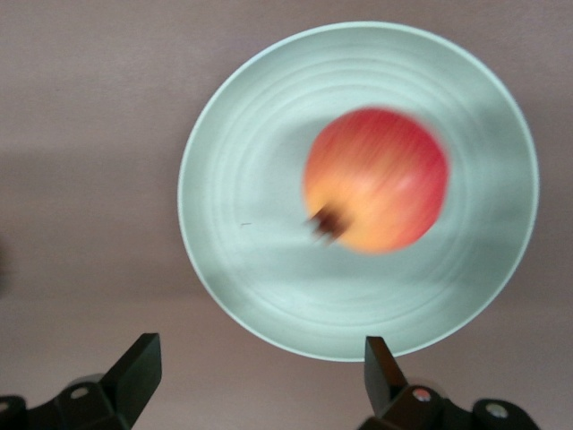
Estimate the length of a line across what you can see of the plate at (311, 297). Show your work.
Actual span ≈ 22.4 cm
Edges: (179, 215), (536, 165)
Apparent span = √((536 − 179)² + (215 − 165)²) = 360 px
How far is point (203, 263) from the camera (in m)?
0.25
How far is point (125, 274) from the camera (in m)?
0.28
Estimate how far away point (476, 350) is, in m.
0.27
